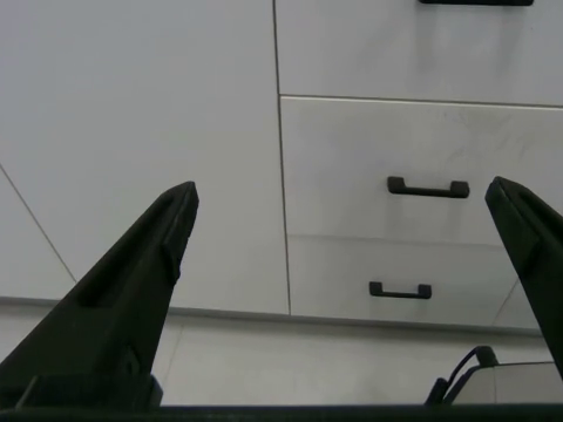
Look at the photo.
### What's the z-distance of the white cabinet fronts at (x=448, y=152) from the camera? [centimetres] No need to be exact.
45

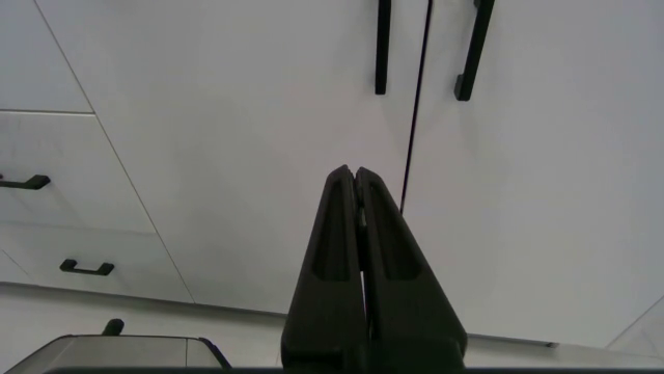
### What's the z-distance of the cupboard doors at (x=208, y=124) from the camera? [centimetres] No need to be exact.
40

